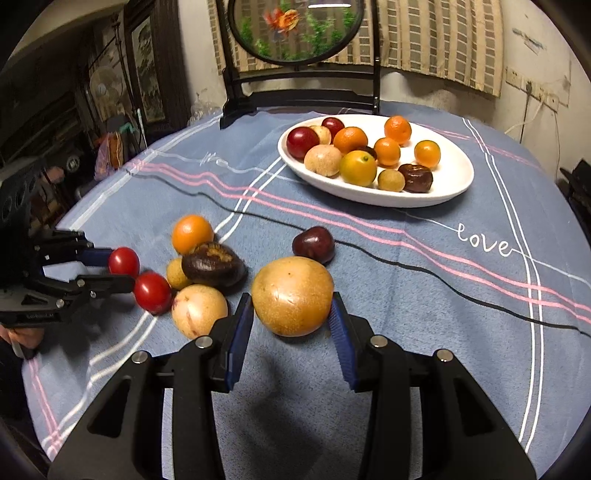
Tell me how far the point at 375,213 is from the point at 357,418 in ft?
0.571

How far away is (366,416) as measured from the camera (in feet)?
0.305

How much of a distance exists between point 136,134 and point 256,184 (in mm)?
1927

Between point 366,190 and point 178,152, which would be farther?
point 178,152

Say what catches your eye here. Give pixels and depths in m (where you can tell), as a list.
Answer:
- white dish (454,185)
- tan fruit (293,295): 0.105 m

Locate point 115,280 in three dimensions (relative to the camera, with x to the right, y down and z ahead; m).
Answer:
(-0.139, 0.030, 0.136)

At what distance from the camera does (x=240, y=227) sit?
213 millimetres

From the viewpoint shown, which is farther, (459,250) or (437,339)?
(459,250)

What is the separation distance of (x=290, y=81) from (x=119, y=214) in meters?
1.111

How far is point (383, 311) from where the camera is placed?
0.450 ft

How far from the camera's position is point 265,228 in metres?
0.207

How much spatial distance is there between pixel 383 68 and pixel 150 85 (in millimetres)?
1528

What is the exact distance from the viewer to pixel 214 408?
0.104 metres

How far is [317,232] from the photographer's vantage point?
0.547ft

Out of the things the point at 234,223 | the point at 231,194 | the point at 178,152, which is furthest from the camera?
the point at 178,152

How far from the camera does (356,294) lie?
15.1 centimetres

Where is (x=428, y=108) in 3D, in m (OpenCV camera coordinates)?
(0.352, -0.345, 0.437)

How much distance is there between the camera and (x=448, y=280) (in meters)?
0.142
